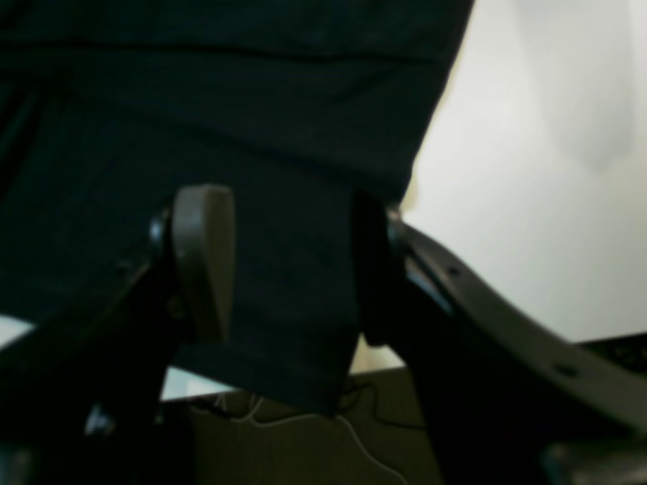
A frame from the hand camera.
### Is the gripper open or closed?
The gripper is open.

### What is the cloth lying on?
It is lying on a white, table-like surface.

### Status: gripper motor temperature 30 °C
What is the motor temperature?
The gripper motor temperature is 30 °C.

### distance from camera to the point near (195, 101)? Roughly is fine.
18cm.

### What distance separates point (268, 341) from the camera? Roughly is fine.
16cm.

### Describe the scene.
A dark cloth is spread over a white surface, with part of it hanging past the edge. Two dark gripper fingers reach in from the bottom of the view. Below the surface's edge, some thin cables can be seen against a dark background.

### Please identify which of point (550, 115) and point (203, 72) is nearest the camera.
Point (203, 72).

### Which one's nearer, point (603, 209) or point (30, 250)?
Point (30, 250).

